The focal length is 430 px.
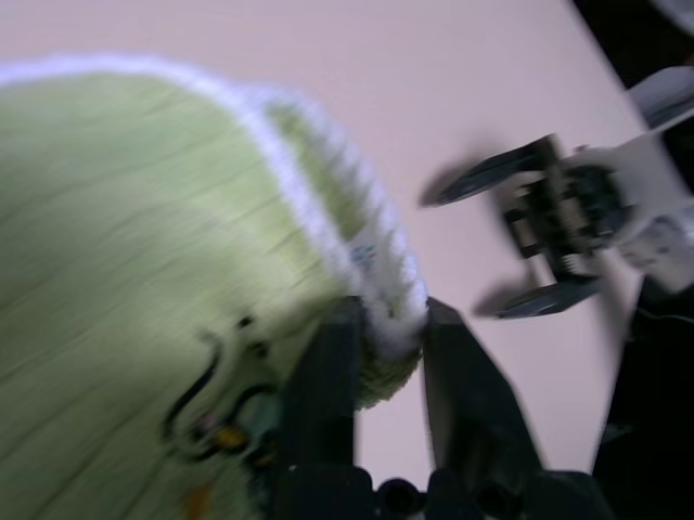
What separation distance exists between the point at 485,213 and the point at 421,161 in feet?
0.203

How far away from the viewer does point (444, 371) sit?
88 mm

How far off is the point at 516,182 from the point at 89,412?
314 millimetres

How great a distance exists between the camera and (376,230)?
12.6 centimetres

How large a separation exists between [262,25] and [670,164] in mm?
241

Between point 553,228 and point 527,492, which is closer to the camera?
point 527,492

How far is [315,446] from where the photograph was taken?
0.232 feet

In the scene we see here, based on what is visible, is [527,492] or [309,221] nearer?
[527,492]

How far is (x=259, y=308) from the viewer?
0.400 ft

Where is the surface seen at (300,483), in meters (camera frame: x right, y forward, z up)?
(-0.006, 0.057, -0.029)

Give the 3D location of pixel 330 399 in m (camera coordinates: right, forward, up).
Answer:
(-0.003, 0.080, -0.025)

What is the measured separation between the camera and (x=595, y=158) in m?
0.279

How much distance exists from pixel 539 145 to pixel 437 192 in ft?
0.236

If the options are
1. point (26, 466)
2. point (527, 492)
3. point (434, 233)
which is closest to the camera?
point (527, 492)

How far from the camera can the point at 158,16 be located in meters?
0.179

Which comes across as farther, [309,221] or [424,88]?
[424,88]

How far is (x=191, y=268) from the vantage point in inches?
4.83

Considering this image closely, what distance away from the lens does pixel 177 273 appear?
12.1cm

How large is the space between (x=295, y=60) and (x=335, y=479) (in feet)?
0.710

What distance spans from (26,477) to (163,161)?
0.086 meters

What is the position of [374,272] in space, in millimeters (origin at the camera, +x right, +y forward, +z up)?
(8, 122, -2)

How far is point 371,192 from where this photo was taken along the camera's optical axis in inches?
5.19

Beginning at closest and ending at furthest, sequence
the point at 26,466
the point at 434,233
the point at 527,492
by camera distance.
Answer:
1. the point at 527,492
2. the point at 26,466
3. the point at 434,233
